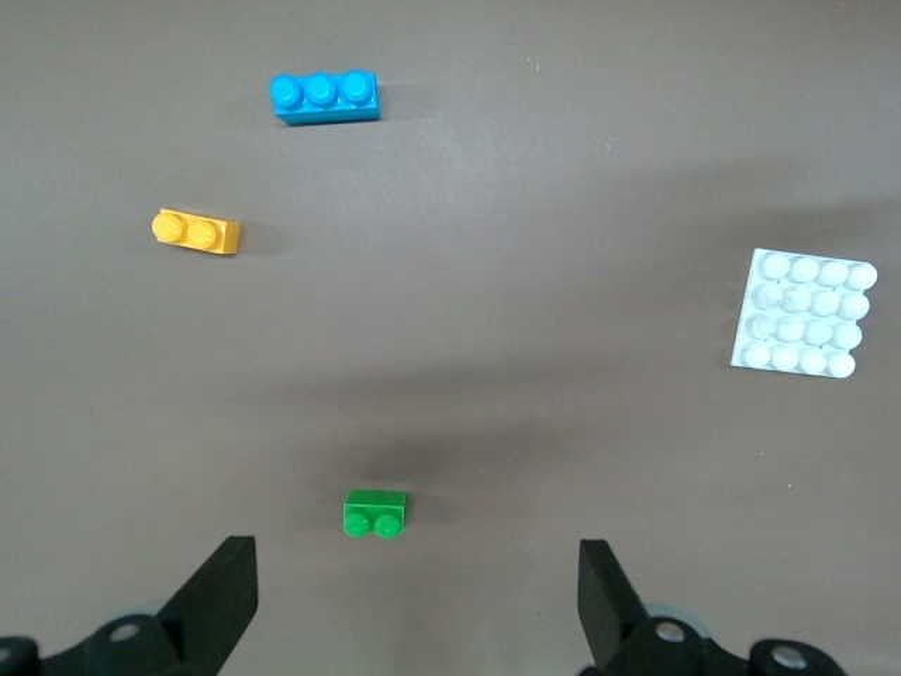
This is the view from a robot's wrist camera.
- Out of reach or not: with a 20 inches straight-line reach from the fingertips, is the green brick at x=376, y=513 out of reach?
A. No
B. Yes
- A
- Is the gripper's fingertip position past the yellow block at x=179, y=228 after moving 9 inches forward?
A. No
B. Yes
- A
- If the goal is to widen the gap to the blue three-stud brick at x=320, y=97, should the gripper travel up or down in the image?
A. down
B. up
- A
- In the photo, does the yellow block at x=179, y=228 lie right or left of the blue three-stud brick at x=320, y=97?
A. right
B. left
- B
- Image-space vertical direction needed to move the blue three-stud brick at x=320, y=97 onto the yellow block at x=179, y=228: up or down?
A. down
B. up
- A
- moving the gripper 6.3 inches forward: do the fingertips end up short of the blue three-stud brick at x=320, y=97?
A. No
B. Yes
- B
